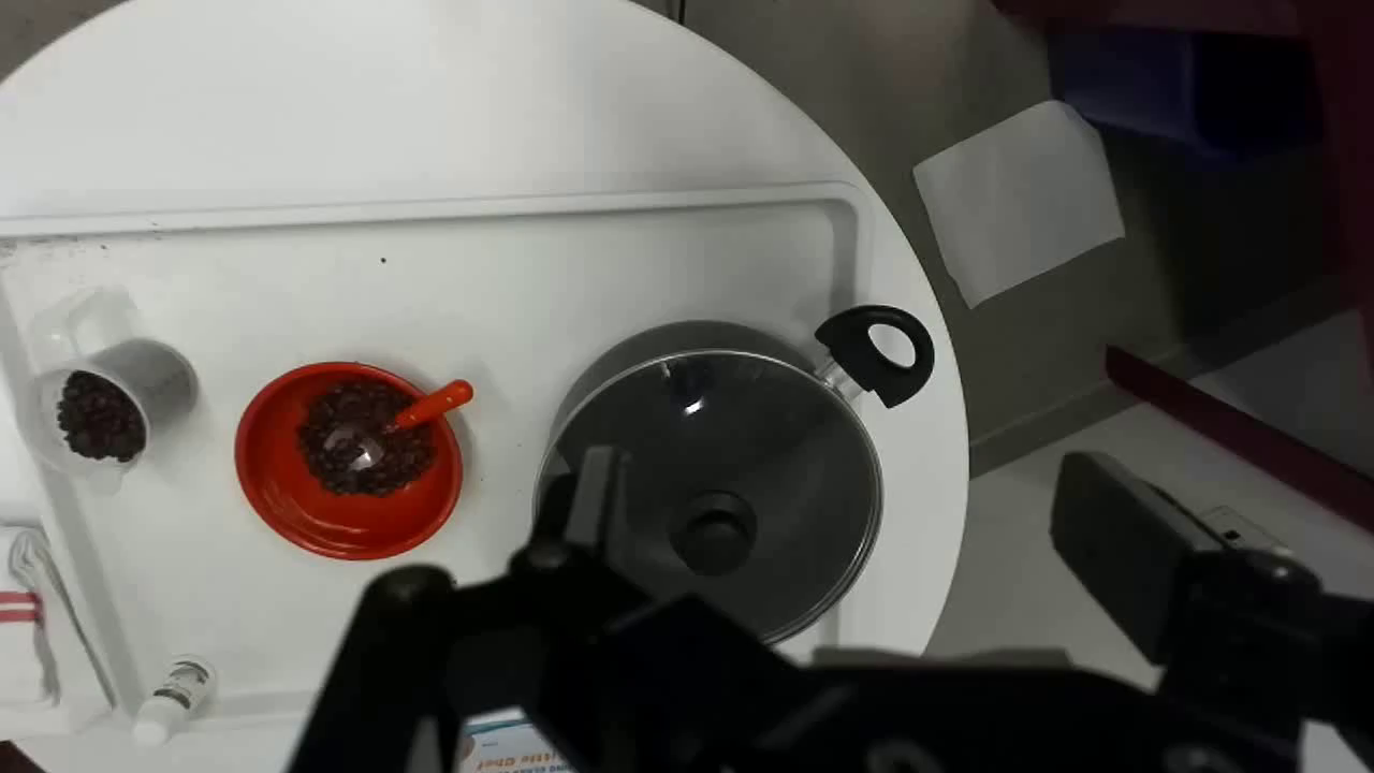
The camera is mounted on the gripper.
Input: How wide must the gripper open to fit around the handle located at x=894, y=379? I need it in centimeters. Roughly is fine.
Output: approximately 8 cm
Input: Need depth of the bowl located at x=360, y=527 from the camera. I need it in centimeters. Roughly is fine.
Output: approximately 63 cm
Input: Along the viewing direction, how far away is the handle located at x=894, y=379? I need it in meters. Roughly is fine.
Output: approximately 0.56 m
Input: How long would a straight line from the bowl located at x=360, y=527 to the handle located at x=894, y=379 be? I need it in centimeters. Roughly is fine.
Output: approximately 43 cm
